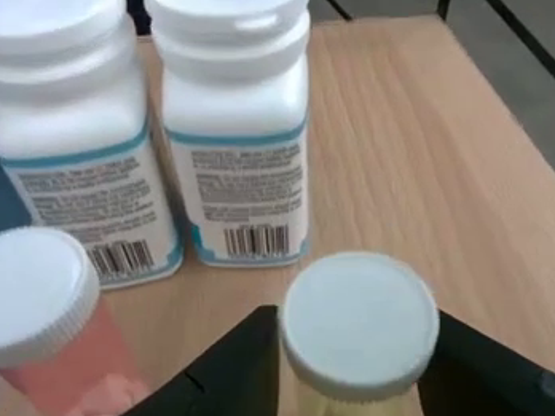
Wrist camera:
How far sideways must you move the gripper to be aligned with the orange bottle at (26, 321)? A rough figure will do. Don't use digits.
Left: six centimetres
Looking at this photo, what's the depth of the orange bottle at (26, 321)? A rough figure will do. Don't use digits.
Nine centimetres
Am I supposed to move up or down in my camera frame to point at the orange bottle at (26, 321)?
Up
